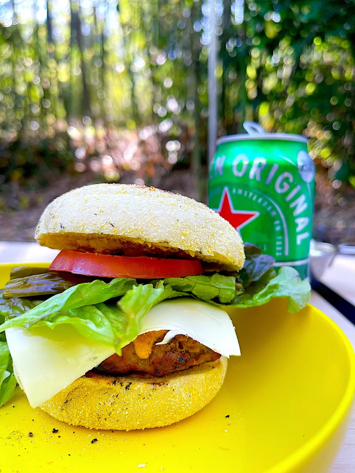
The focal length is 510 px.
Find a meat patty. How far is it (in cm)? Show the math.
Location: (157, 356)
Opposite edges: (87, 373), (219, 354)
Size in the image = sqrt((219 - 87)**2 + (373 - 354)**2) = 133 px
Real size ~ 6.2 cm
Depth = focal length * real size / size in the image = 510 * 6.2 / 133 = 23.8 cm
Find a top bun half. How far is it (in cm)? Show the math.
Location: (139, 225)
Opposite edges: (42, 214), (240, 238)
Size in the image = sqrt((240 - 42)**2 + (238 - 214)**2) = 199 px
Real size ~ 9.4 cm
Depth = focal length * real size / size in the image = 510 * 9.4 / 199 = 24.1 cm
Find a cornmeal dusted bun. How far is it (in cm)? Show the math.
Location: (137, 398)
Opposite edges: (40, 408), (221, 385)
Size in the image = sqrt((221 - 40)**2 + (408 - 385)**2) = 182 px
Real size ~ 8.2 cm
Depth = focal length * real size / size in the image = 510 * 8.2 / 182 = 23.0 cm
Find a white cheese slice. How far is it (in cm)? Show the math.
Location: (84, 354)
Opposite edges: (15, 366), (229, 318)
Size in the image = sqrt((229 - 15)**2 + (366 - 318)**2) = 219 px
Real size ~ 9.6 cm
Depth = focal length * real size / size in the image = 510 * 9.6 / 219 = 22.4 cm
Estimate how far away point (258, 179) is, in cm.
33.4
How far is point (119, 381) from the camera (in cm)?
23.1
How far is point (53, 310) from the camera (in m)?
0.220
